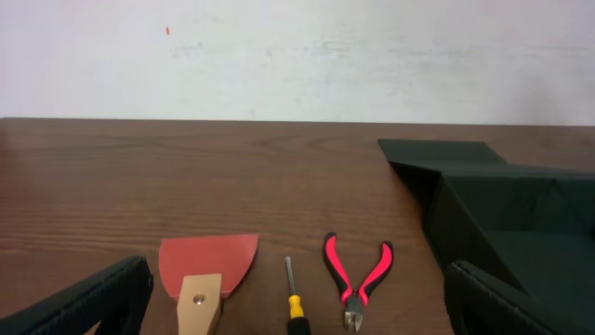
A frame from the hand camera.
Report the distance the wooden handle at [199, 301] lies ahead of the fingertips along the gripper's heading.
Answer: 4.3 inches
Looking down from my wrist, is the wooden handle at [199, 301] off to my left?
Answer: yes
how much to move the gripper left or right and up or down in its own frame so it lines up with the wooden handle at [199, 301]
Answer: 3.4 inches left; 5.6 inches down
